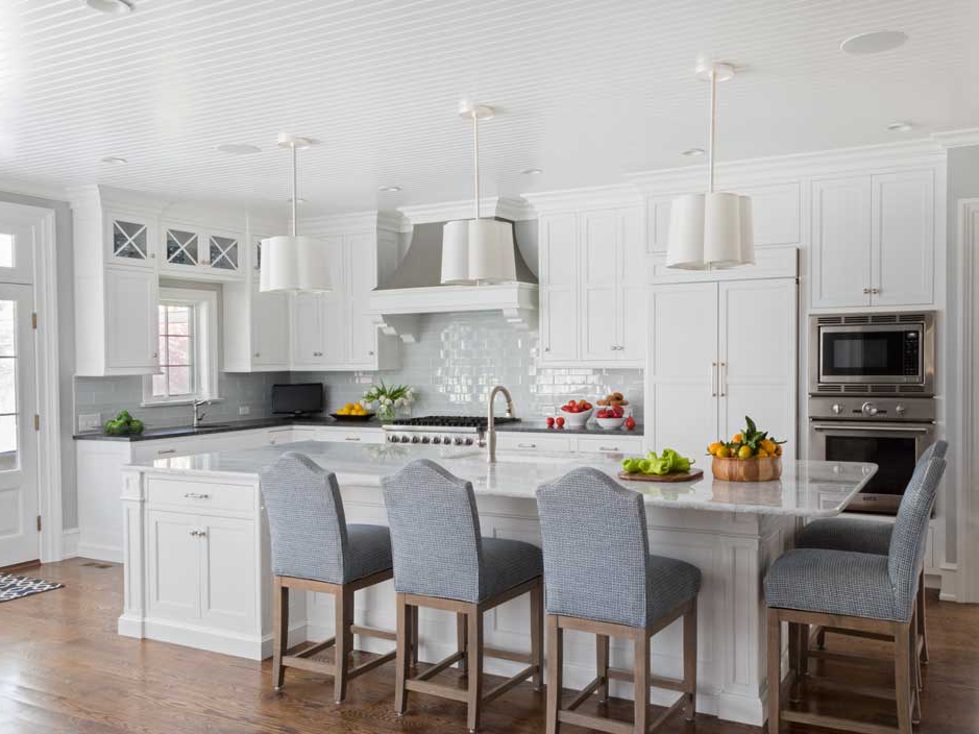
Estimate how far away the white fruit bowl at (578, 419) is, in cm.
633.6
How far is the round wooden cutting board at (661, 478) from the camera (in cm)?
345.7
